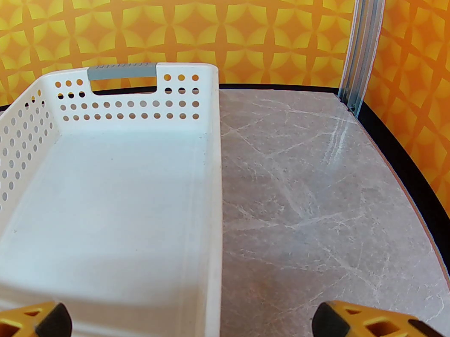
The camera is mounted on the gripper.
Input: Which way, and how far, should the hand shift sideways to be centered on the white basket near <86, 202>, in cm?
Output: left 9.5 centimeters
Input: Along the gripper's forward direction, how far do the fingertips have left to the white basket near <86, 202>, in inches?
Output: 6.2 inches
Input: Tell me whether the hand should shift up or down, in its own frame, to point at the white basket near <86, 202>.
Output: down
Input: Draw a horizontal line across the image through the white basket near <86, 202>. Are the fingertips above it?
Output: no
